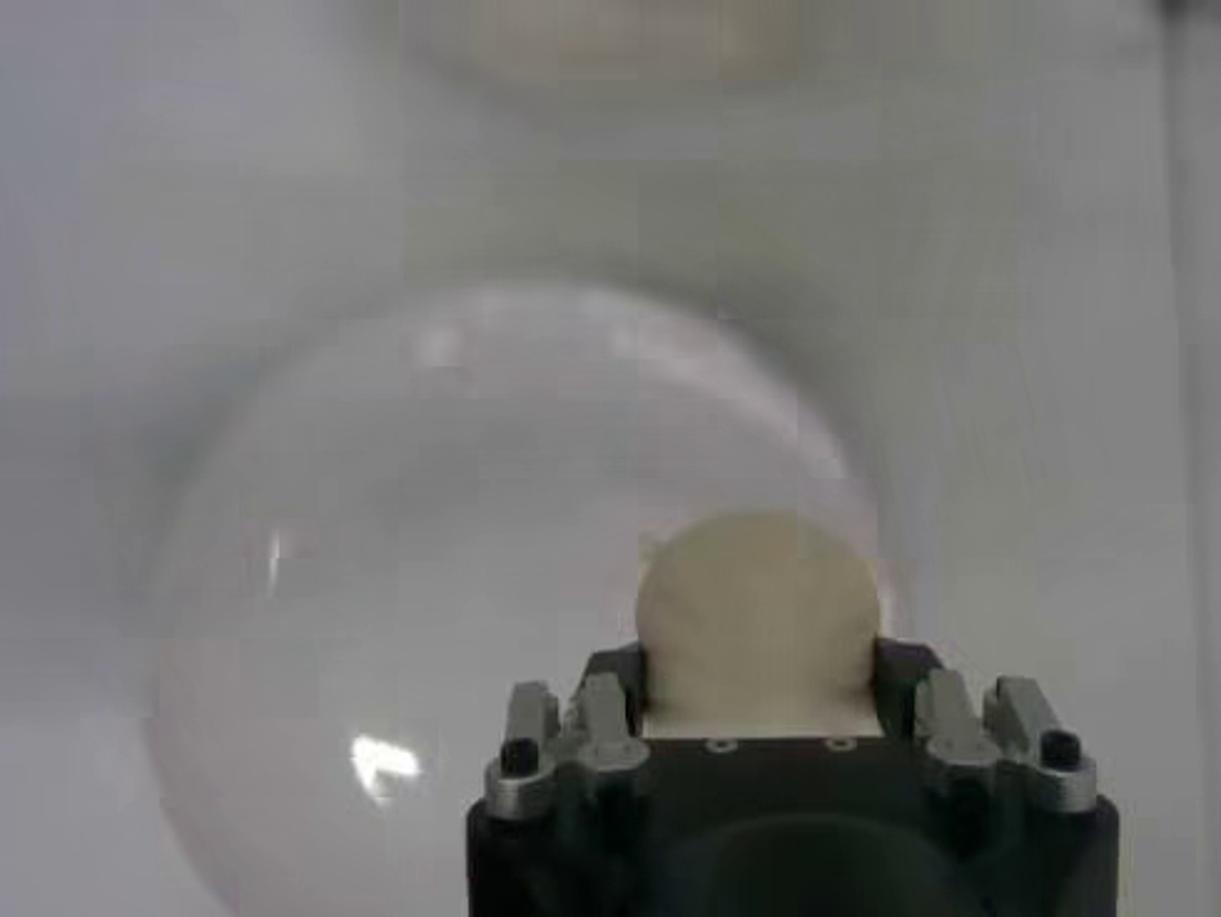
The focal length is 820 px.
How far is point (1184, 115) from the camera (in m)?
0.45
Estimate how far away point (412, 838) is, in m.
0.35
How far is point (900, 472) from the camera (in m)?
0.41
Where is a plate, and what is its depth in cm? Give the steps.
Pixel: (367, 624)
Endpoints: (171, 819), (725, 332)
Size in the image = √((725 − 171)² + (819 − 332)²) = 738 px
Real size ≈ 30.5 cm
Depth = focal length × real size / size in the image = 820 × 30.5 / 738 = 33.9 cm
